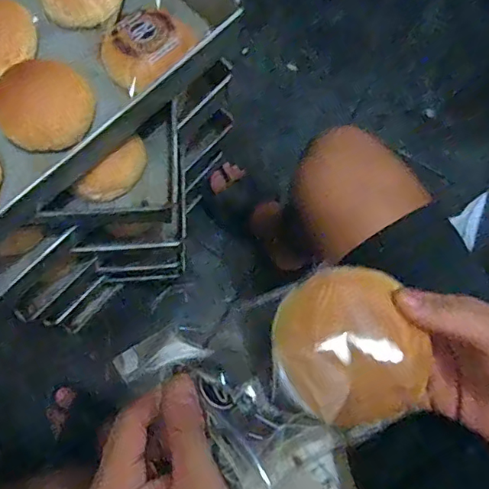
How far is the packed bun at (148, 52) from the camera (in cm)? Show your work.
Edge pixels: (109, 76), (178, 18)
Physical size: about 9.4 cm
Size in the image = sqrt((178 - 109)^2 + (76 - 18)^2) = 90 px
Focal length: about 500 px
Distance from the camera = focal length * physical size / size in the image = 500 * 9.4 / 90 = 52.2 cm
